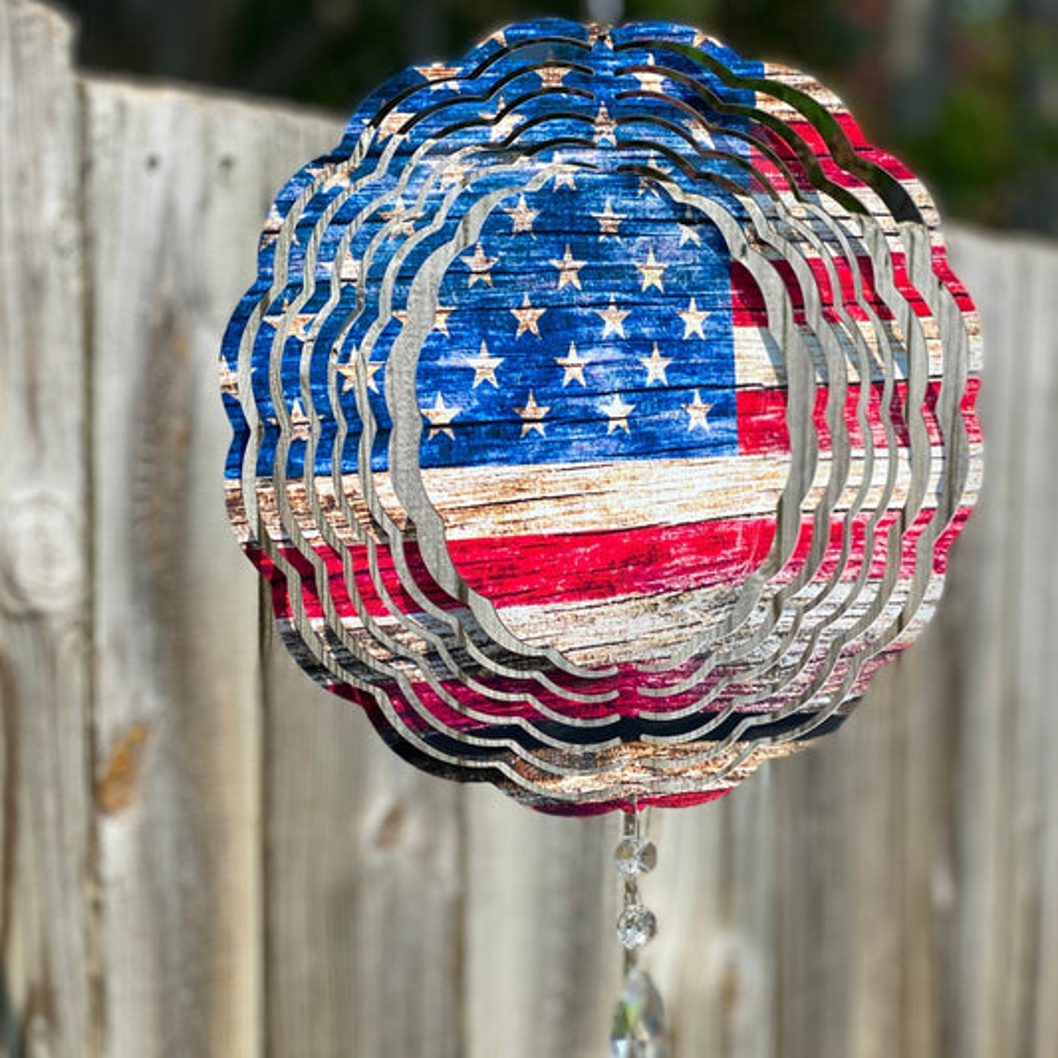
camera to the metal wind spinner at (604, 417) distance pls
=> Around 58.0 centimeters
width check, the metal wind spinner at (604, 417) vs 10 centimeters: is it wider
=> Yes
